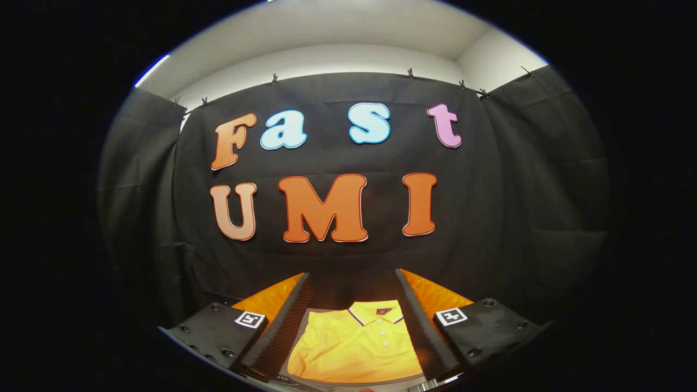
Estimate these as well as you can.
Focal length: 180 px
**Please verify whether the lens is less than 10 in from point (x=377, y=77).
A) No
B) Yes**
A

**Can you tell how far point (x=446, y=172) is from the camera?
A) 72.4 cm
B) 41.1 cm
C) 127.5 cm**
A

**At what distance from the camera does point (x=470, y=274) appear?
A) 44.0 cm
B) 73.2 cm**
B

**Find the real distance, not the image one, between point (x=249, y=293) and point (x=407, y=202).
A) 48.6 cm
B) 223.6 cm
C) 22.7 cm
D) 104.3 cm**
D

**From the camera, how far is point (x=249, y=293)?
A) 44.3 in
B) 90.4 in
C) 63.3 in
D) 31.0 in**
D

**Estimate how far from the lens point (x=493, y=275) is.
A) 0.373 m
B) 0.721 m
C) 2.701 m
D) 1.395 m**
B

